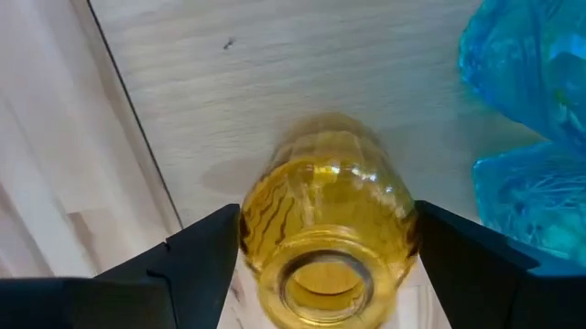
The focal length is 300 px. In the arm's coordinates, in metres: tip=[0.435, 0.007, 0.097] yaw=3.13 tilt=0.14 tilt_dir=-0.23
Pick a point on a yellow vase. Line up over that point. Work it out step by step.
Yellow vase: at (328, 234)
Where the gripper would land: (328, 215)
Gap right in the image ~ 0.001 m
Gap up in the image ~ 0.010 m (as if seen from straight overhead; perspective puts the point's pixel below the landing spot)
Image right, in the arm's axes = (cos(yaw), sin(yaw)) = (cos(3.13), sin(3.13)) = (-1.000, 0.012)
Image up, in the arm's axes = (-sin(yaw), cos(yaw)) = (-0.012, -1.000)
Move = gap right * image right + gap up * image up = 0.001 * (-1.000, 0.012) + 0.010 * (-0.012, -1.000) = (-0.001, -0.010) m
Target = tip + move = (0.435, 0.007) + (-0.001, -0.010) = (0.434, -0.003) m
Length of the move = sqrt((-0.001)**2 + (-0.010)**2) = 0.010 m
Lined up to begin with (within 0.02 m)? 0.010 < 0.02, so yes
